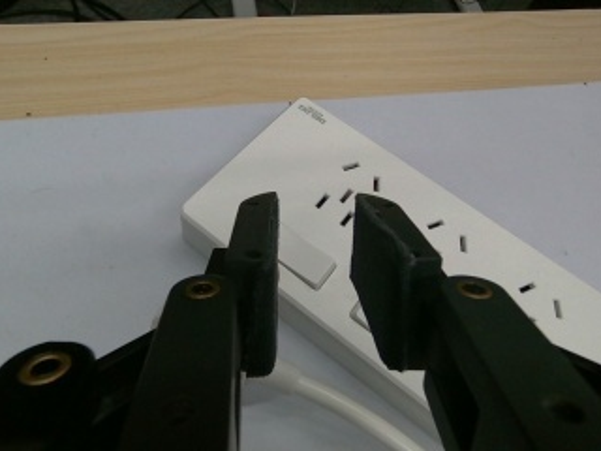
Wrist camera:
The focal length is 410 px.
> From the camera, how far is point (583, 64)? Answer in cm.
31.5
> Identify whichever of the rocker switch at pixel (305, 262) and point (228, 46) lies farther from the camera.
point (228, 46)
